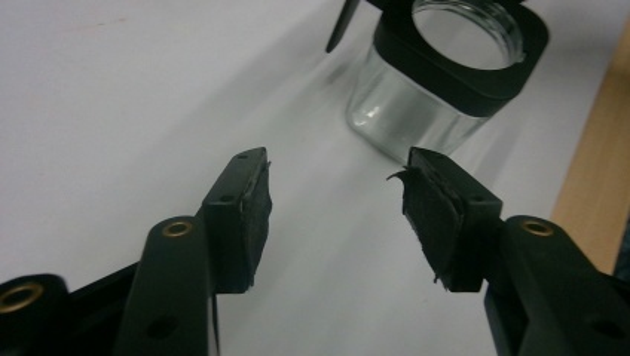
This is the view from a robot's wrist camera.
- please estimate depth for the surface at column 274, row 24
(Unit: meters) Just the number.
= 0.254
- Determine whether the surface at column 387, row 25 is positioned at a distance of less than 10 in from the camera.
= Yes.
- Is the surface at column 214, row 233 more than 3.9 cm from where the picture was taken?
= Yes.
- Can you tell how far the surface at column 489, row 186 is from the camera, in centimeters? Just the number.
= 22.3
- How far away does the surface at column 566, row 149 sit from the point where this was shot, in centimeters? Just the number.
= 24.9
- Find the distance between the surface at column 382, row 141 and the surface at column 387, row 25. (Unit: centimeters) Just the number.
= 8.0
